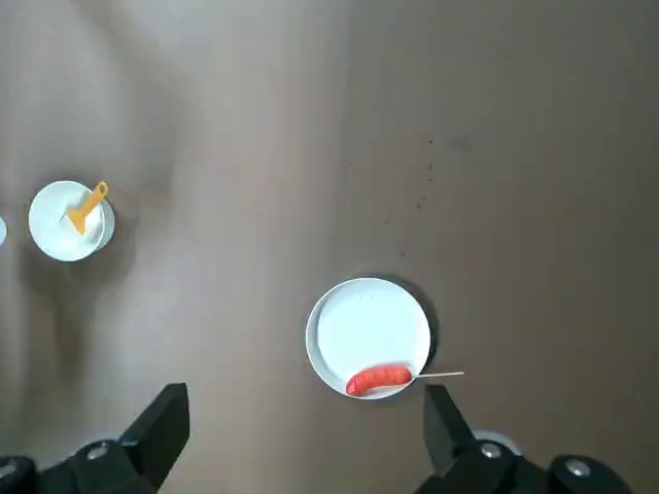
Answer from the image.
**How far is the surface at column 35, row 330 away from the surface at column 592, row 21 (mm)? Leave out the unit.**
974

**How far is the surface at column 140, row 80 away from the surface at column 540, row 258 (mm)? Leave out the unit.**
664

**How far is the surface at column 163, row 105 away from the surface at column 276, row 162 (mm)? Leave out the unit.**
199

**distance from camera to the surface at column 592, row 21 (mm)? Leave out the unit.**
561

**is the surface at column 540, row 258 closer than 350 mm to the camera**
No.

**Tell me how far into the scene the surface at column 163, row 105 sits, measured from the camera. Answer in mm. Leave out the unit.**
613

**Estimate the camera's range to the surface at column 276, row 162. Answer in mm. Leave out the unit.**
605

**Work out how far the surface at column 140, row 80 is from the camera's viewpoint. Answer in mm. Leave out the unit.**
614

